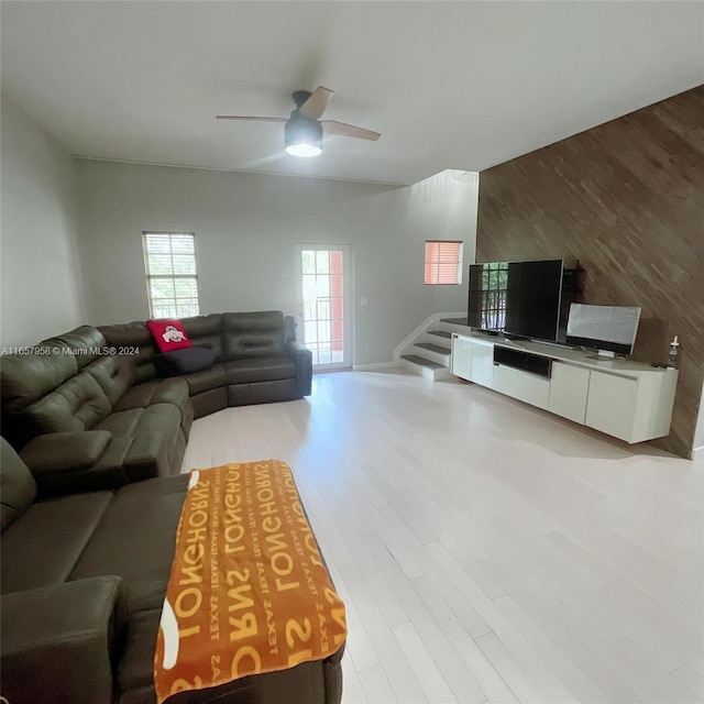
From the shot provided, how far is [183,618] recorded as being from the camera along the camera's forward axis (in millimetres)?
1103

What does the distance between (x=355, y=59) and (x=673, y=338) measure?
3228 mm

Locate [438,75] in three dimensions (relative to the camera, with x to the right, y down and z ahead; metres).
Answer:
(0.60, -1.92, 2.61)

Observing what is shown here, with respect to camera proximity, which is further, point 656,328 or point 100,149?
point 100,149

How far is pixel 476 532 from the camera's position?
217cm

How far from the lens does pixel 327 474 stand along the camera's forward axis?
2.83 m

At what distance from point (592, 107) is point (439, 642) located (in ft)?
12.9

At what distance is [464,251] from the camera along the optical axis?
645cm

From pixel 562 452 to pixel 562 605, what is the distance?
172 cm

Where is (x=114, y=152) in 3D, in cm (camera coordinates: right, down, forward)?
(-264, -223, 418)

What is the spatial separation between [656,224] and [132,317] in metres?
5.61

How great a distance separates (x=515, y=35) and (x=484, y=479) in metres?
2.84

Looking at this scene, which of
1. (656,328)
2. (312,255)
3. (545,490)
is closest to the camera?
(545,490)

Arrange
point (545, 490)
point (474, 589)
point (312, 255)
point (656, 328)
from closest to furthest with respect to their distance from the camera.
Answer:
point (474, 589) < point (545, 490) < point (656, 328) < point (312, 255)

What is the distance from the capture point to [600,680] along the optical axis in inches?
54.4

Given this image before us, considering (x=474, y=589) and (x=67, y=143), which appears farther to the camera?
(x=67, y=143)

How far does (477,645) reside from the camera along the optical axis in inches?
59.7

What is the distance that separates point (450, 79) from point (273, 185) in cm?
307

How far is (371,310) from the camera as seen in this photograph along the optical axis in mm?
5961

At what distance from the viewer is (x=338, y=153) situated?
4250 mm

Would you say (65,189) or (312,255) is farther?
(312,255)

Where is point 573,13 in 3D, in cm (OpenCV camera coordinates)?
(120, -183, 203)

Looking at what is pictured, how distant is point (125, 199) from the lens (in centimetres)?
454
